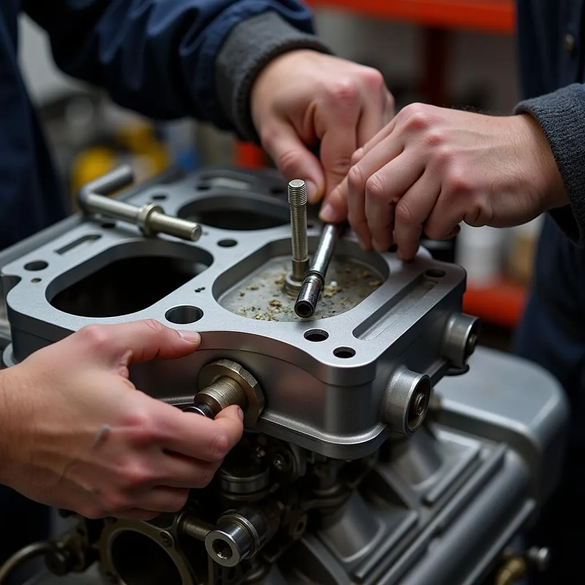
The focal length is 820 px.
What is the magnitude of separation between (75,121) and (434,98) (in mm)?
918

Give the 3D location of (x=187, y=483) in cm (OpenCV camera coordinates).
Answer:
(-6, 11, 49)

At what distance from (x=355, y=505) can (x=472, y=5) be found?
1164mm

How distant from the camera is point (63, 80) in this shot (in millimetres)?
2197

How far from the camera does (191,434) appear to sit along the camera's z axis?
1.54ft

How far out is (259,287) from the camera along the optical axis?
0.63 m

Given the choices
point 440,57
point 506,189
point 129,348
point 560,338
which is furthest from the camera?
point 440,57

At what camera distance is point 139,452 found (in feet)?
1.53

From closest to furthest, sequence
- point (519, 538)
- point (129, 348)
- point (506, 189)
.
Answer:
point (129, 348)
point (506, 189)
point (519, 538)

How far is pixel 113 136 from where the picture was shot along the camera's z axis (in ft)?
7.17

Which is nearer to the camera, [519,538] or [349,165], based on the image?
[349,165]

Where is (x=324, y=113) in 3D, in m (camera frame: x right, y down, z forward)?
(0.03, -0.15, 0.70)

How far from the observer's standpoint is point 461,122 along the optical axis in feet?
2.02

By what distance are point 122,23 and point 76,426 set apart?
0.56 metres

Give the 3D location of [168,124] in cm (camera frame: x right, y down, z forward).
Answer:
(-33, -45, 220)

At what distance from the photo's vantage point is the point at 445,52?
196 centimetres

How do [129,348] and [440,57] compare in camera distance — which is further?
[440,57]

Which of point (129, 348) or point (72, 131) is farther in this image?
point (72, 131)

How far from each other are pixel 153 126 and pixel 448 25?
931 millimetres

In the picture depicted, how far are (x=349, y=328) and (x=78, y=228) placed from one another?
11.5 inches

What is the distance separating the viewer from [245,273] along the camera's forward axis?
0.65 m

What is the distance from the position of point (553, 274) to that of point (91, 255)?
57cm

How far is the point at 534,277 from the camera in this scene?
1.04 metres
